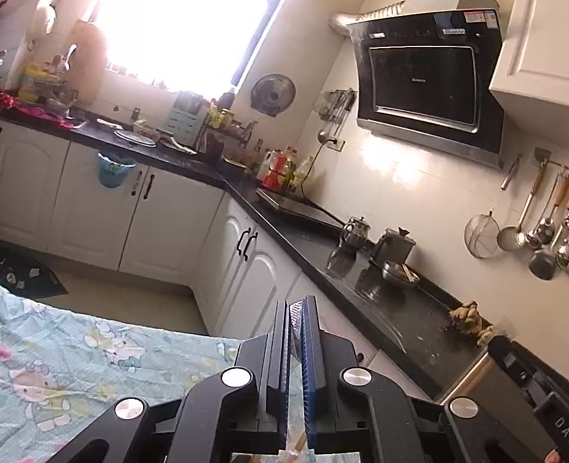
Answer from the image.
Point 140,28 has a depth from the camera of 1.73 m.
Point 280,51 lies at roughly 2.10 m from the camera.
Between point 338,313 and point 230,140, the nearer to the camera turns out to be point 338,313.
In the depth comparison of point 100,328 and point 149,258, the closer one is point 100,328.
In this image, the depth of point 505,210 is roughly 1.05 m.
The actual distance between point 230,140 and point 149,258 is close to 0.90 m.
